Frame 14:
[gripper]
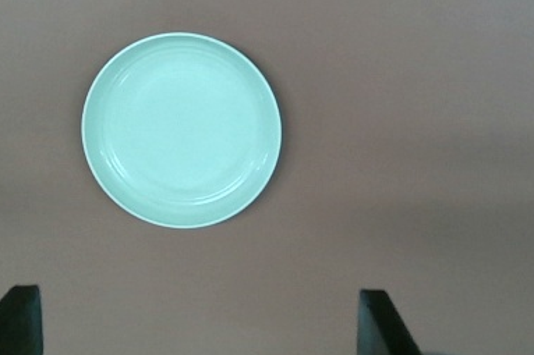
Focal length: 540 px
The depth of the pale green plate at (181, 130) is 55.2 centimetres.
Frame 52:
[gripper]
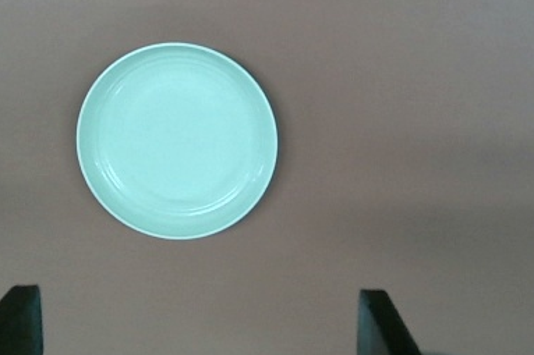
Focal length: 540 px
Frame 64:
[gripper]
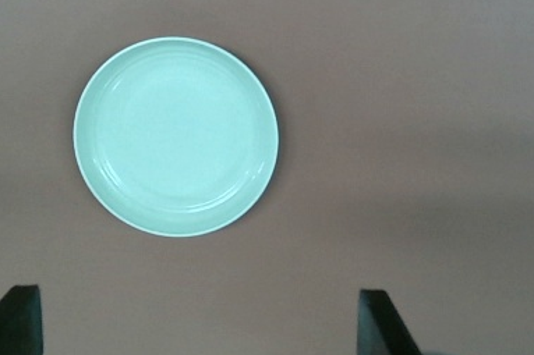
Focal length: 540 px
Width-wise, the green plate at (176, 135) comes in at 19.7 centimetres.
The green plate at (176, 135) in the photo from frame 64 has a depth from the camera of 53.9 centimetres.
